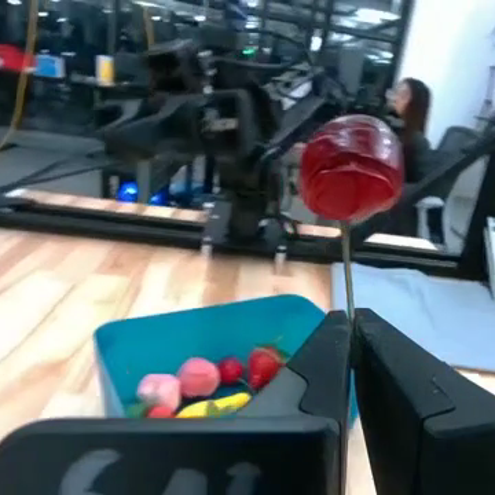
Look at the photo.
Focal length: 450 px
Input: Planning a pinch grasp: is the red cherry at (349, 167) narrower than the 3.9 cm finger gap? Reply YES or NO.
Output: YES
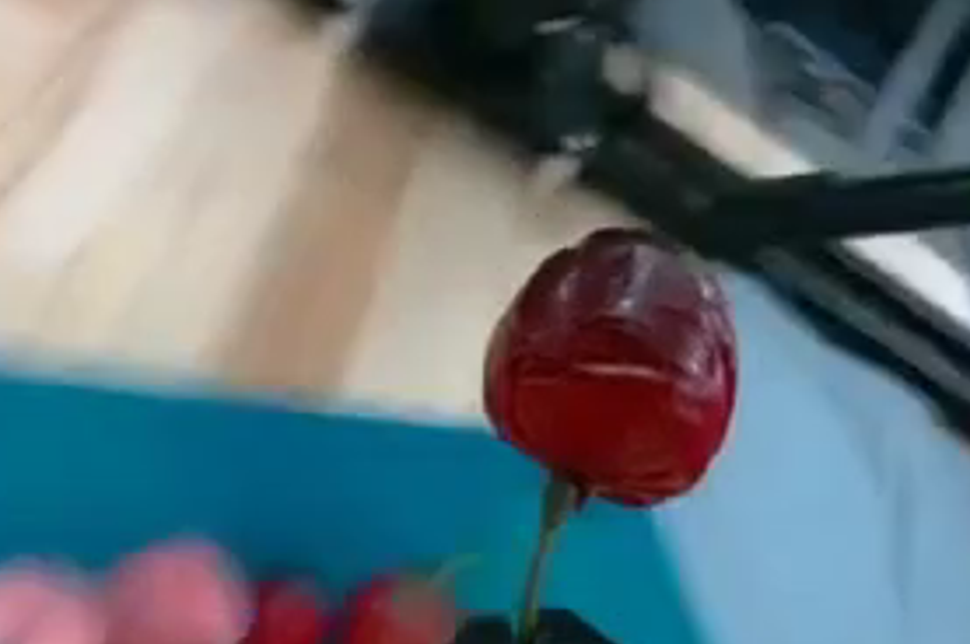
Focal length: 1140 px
Input: Planning a pinch grasp: is the dark red cherry at (614, 365) narrower than the 4 cm finger gap? Reply YES or NO.
Output: YES
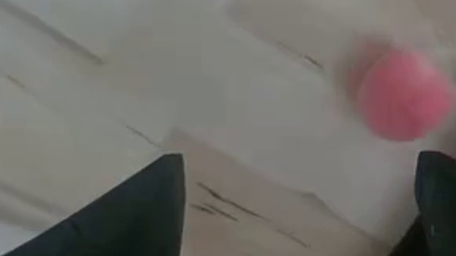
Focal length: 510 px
Input: Planning a pinch grasp: is the loose pink ball at (403, 94) narrower than the 6 cm finger gap? Reply YES or NO.
Output: YES
